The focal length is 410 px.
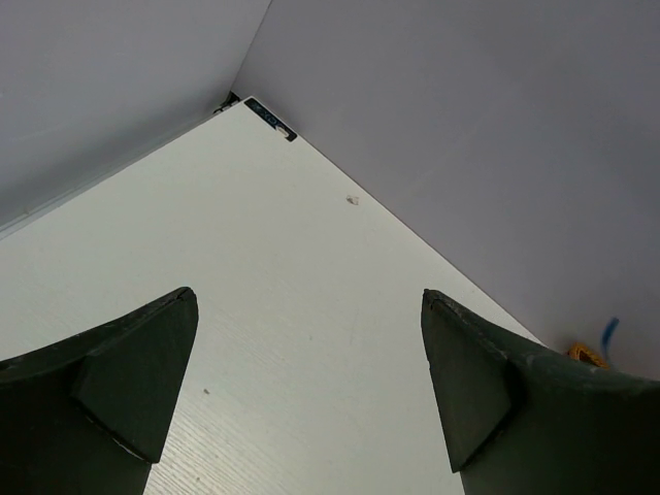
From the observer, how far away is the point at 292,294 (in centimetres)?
54.6

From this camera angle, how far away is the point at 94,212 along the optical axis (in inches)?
18.11

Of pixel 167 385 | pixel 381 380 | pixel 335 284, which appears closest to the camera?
pixel 167 385

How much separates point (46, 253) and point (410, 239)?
575 millimetres

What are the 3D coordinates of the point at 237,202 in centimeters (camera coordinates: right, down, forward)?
(-12.2, -7.1, 58.7)

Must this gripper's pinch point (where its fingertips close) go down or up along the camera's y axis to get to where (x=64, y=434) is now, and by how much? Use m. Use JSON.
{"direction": "down", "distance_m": 0.017}

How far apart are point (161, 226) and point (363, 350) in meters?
0.311

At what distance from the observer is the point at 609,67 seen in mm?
532

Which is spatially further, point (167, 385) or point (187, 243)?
point (187, 243)

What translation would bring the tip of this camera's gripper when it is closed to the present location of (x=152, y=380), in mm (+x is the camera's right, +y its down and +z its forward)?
(-41, 19, -39)

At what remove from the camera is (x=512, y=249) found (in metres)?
0.735

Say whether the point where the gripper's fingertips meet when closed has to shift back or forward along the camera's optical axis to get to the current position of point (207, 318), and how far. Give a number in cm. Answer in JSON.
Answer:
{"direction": "forward", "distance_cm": 31.4}

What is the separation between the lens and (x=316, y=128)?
74.1 centimetres

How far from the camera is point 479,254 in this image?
0.767 meters

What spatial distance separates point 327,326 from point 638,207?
0.514 metres

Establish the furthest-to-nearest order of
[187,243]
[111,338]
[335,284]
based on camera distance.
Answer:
[335,284], [187,243], [111,338]

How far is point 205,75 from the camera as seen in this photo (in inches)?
24.41

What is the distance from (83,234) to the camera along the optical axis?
1.444 feet

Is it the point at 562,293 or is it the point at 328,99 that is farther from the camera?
the point at 562,293

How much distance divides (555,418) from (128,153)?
2.044 feet

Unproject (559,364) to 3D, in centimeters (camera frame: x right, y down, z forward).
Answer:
(4.6, 2.2, 7.8)

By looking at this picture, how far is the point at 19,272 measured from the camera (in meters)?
0.386

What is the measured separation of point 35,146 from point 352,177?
509mm

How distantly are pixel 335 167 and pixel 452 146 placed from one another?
21.5cm

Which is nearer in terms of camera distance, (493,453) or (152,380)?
(493,453)

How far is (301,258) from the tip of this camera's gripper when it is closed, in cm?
44.4

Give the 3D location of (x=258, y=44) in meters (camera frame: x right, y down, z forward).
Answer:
(-0.109, -0.354, 0.689)
